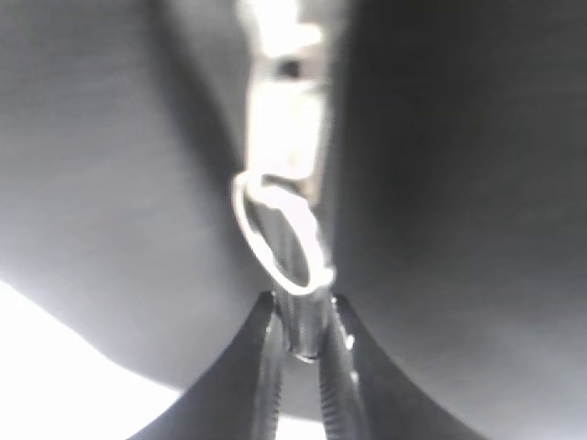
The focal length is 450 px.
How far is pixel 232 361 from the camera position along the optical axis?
3.33 inches

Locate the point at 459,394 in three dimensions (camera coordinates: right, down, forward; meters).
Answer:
(0.056, 0.064, 0.155)

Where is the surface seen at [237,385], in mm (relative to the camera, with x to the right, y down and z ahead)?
(-10, 30, 77)

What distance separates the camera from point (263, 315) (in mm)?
105

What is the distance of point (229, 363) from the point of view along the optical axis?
0.275ft

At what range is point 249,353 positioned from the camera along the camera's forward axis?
8.8 cm

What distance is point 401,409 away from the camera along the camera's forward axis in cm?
6.9

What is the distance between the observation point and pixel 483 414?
0.502ft

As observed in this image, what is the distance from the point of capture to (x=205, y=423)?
0.214 feet

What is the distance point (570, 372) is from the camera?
0.152m

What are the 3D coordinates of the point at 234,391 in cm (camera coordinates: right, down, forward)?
(-1.0, 3.1, 7.5)

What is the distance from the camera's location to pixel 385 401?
0.236 feet
